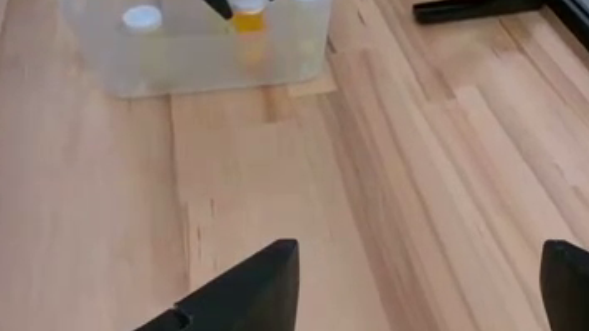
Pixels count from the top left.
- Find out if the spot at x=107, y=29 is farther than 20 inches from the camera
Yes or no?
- no
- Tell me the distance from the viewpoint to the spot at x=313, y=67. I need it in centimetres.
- 45.8 centimetres
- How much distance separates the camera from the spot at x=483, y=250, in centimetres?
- 34.6 centimetres
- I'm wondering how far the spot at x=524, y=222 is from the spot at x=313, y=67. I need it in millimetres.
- 213 millimetres
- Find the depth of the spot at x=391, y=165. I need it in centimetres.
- 39.9 centimetres
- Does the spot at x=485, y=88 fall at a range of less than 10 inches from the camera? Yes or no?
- no
